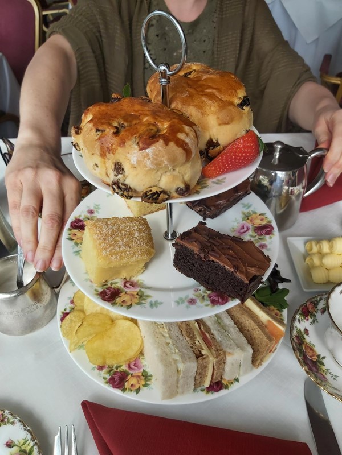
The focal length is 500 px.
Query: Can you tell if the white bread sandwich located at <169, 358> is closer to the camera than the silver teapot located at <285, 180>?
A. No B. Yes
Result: B.
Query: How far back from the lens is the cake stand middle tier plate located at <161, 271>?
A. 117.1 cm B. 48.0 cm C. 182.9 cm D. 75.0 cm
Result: B.
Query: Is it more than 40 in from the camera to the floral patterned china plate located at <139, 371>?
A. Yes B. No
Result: B.
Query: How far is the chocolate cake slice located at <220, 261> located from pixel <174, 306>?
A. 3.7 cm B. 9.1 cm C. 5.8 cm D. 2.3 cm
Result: C.
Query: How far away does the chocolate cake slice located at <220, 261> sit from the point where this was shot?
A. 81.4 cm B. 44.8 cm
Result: B.
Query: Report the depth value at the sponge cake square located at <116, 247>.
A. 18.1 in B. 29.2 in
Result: A.
